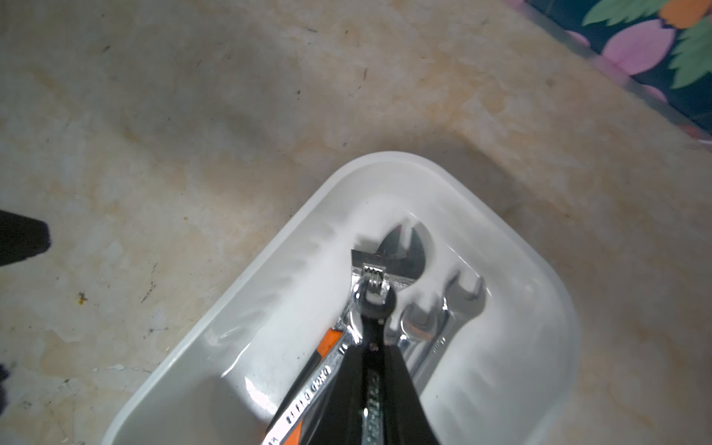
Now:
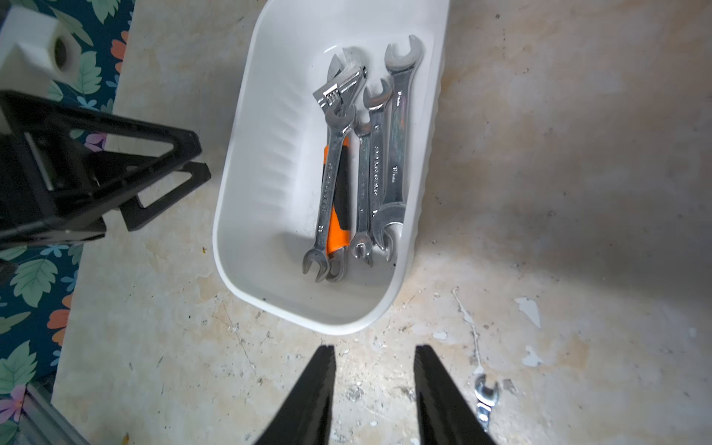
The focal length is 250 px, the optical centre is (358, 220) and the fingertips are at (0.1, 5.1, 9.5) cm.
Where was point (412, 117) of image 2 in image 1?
[437, 373]
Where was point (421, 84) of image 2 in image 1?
[461, 341]
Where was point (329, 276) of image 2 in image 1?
out of view
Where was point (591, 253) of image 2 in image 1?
out of view
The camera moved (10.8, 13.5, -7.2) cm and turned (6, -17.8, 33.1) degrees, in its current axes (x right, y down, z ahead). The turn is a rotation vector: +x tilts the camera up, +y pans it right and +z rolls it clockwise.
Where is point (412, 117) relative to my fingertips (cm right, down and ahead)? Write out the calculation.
Same point in image 1: (437, 373)
Lens distortion: small
Without the rotation = (437, 373) rotated by (-6, 17.8, -33.1) degrees = (652, 335)
Disparity in x = 652 − 412 = 240 px
Pixels from centre = 652 − 358 = 294 px
Depth = (focal length × move right − pixels from centre × move ahead) ÷ disparity = (250 × 10.8 − 294 × (-7.2)) ÷ 240 = (2700 − (-2116.8)) ÷ 240 = 4816.8 ÷ 240 = 20.1 cm
Right of the camera ≈ 4.3 cm
Down from the camera ≈ -7.7 cm
From the fingertips = (right, down, depth) − fingertips = (4.3, -7.7, 20.1) − (0.1, 5.1, 9.5) = (4.2, -12.8, 10.6) cm
Between the fingers? no
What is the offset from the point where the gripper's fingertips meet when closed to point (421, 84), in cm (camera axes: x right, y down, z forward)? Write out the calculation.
Same point in image 1: (461, 341)
Lens distortion: small
Without the rotation = (461, 341) rotated by (-6, 17.8, -33.1) degrees = (656, 282)
Disparity in x = 656 − 421 = 235 px
Pixels from centre = 656 − 358 = 298 px
Depth = (focal length × move right − pixels from centre × move ahead) ÷ disparity = (250 × 10.8 − 298 × (-7.2)) ÷ 235 = (2700 − (-2145.6)) ÷ 235 = 4845.6 ÷ 235 = 20.6 cm
Right of the camera ≈ 5.1 cm
Down from the camera ≈ -10.4 cm
From the fingertips = (right, down, depth) − fingertips = (5.1, -10.4, 20.6) − (0.1, 5.1, 9.5) = (5.0, -15.5, 11.1) cm
Between the fingers? no
